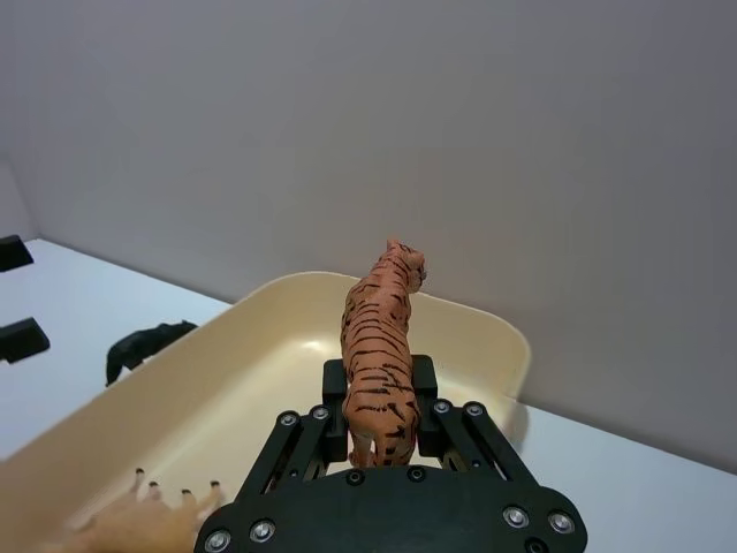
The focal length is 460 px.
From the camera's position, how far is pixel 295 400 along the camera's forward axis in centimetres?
40.6

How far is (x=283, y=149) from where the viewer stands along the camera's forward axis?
40.4cm

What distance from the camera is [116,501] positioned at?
32.4 centimetres

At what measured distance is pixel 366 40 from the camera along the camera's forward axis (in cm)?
31.7

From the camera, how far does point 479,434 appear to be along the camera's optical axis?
0.141m

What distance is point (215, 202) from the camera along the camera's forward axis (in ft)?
1.601

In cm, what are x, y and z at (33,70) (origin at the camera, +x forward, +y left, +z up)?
(54.2, 40.2, 24.9)

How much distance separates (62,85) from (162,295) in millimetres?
271

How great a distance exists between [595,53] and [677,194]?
95 mm

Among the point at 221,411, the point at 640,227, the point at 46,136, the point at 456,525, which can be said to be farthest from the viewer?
the point at 46,136

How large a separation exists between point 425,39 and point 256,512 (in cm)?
29.1

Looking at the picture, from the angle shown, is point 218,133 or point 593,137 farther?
point 218,133

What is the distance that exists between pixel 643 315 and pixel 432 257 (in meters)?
0.159

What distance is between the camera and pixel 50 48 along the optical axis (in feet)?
1.662

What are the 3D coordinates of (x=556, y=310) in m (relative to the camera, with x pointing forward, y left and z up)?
(0.346, -0.145, -0.026)

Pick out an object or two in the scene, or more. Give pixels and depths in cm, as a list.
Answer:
- small black toy animal (145, 343): 42.4 cm
- orange striped tiger toy (380, 341): 16.1 cm

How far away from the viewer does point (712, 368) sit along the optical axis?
30.4cm
